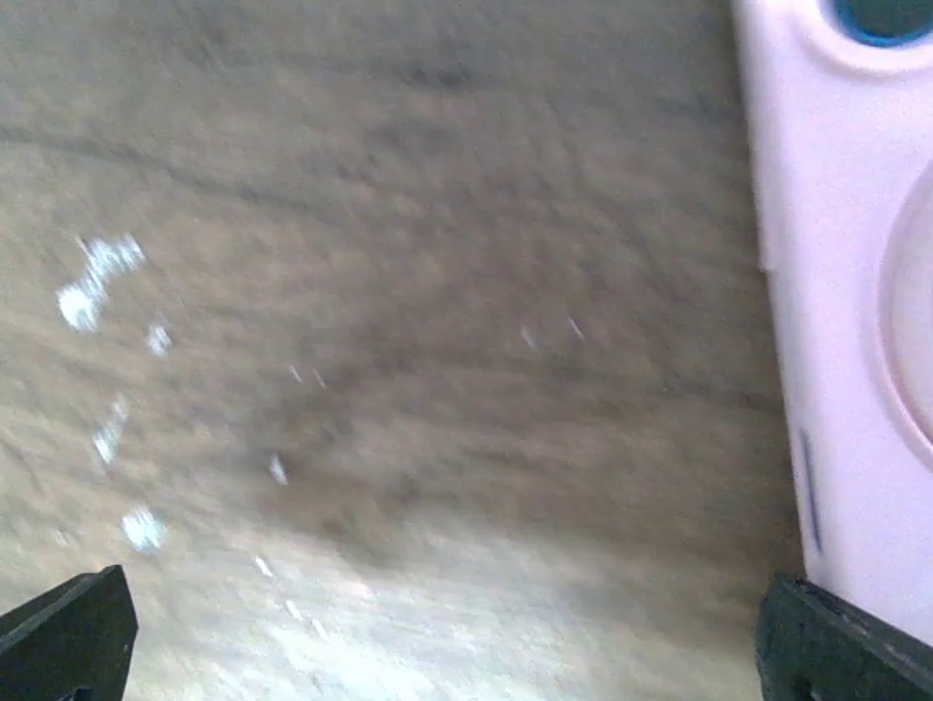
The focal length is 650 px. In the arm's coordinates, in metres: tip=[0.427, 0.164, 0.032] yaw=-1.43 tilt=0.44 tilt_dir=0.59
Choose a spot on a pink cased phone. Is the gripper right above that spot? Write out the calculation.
Pink cased phone: pixel (859, 73)
Spot straight below the gripper: (473, 584)
Error right in the picture ~ 0.052 m
Error up in the picture ~ 0.073 m
Picture right, in the arm's axes = (cos(yaw), sin(yaw)) = (cos(-1.43), sin(-1.43)) = (0.140, -0.990)
Picture up, in the arm's axes = (-sin(yaw), cos(yaw)) = (0.990, 0.140)
Move = error right * picture right + error up * picture up = 0.052 * (0.140, -0.990) + 0.073 * (0.990, 0.140) = (0.080, -0.041) m
Target = tip + move = (0.427, 0.164) + (0.080, -0.041) = (0.507, 0.123) m
Length of the move = sqrt(0.080**2 + (-0.041)**2) = 0.090 m
Lined up (within 0.02 m)? 0.090 >= 0.02, so no
